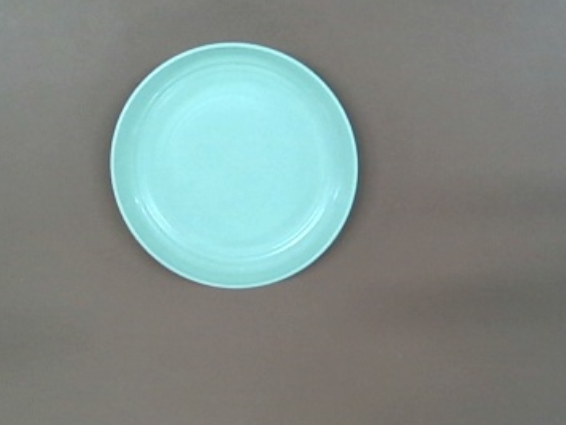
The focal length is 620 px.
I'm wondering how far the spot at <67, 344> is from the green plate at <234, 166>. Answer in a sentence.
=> The real-world distance between the green plate at <234, 166> and the spot at <67, 344> is approximately 226 mm.
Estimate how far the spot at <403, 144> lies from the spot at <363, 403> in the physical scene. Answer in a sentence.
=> Measured in 3D, the distance from the spot at <363, 403> to the spot at <403, 144> is 242 mm.
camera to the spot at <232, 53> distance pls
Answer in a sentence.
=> The spot at <232, 53> has a depth from the camera of 484 mm.
